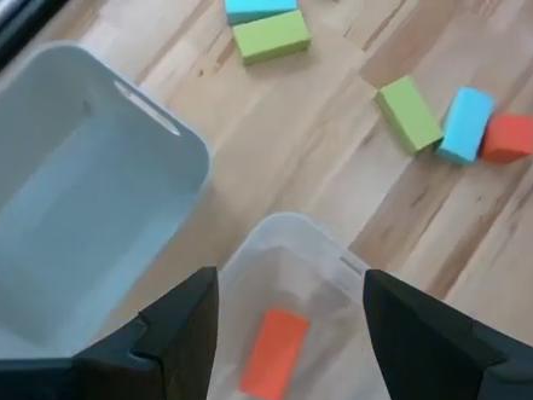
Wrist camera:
Q1. If the red-orange block near (510, 133) tows the green block near (273, 36) behind it, which way is the pair heading in the image, right or left?
A1. right

Q2. Listing the red-orange block near (510, 133) and the green block near (273, 36) by position from left to right, someone accidentally reversed the order. Which ended up first, the green block near (273, 36) or the red-orange block near (510, 133)?
A2. the red-orange block

